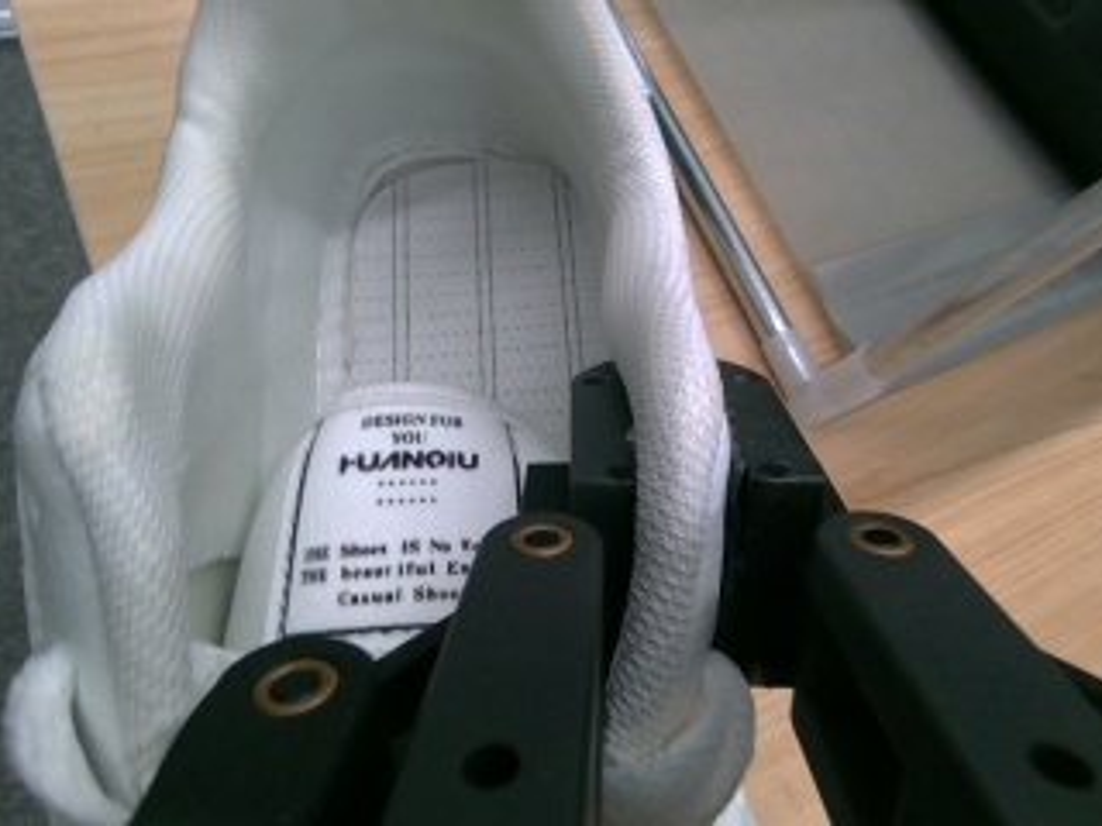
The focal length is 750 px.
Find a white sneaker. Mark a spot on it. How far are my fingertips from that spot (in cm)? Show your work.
Where the fingertips would meet: pixel (655, 426), depth ≈ 11.2 cm
White sneaker: pixel (404, 249), depth ≈ 16.1 cm
Ahead = object depth − fingertip depth = 16.1 − 11.2 = 4.9 cm
Right of the fingertips ≈ -5.0 cm
Down from the fingertips ≈ -3.7 cm
Distance = √(ahead² + right² + down²) = √(4.9² + (-5.0)² + (-3.7)²) = 7.9 cm
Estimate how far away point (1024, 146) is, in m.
0.290
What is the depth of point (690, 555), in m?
0.079
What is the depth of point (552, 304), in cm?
15.3
